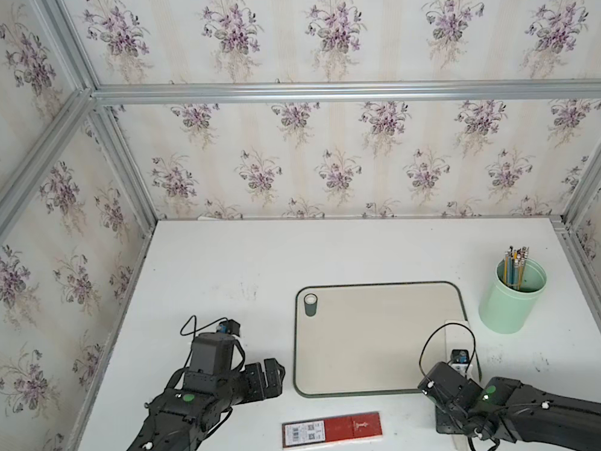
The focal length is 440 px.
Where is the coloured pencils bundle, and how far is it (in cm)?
(515, 258), 90.7 cm
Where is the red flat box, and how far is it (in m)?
(343, 430), 0.848 m
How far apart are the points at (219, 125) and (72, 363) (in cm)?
62.2
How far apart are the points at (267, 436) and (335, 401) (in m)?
0.149
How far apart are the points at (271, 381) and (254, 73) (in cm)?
65.7
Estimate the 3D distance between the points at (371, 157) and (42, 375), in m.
0.858
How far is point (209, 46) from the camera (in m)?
0.918
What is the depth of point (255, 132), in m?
1.081
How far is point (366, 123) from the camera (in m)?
1.068
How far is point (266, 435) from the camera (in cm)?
86.1
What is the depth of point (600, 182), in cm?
115.3
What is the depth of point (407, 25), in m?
0.895
